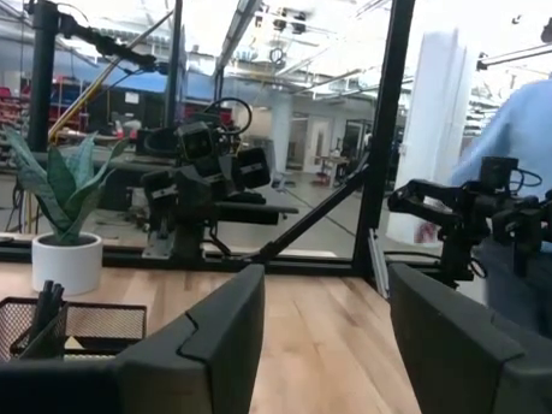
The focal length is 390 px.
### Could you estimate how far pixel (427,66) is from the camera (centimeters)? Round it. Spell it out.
Three hundred twenty-three centimetres.

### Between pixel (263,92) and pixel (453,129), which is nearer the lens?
Pixel (453,129).

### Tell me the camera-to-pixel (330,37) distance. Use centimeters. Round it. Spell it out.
Four hundred four centimetres.

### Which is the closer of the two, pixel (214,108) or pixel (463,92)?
Pixel (214,108).

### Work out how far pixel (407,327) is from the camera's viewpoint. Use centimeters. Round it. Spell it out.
Nine centimetres.

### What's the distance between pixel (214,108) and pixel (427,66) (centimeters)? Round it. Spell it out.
Three hundred sixteen centimetres.

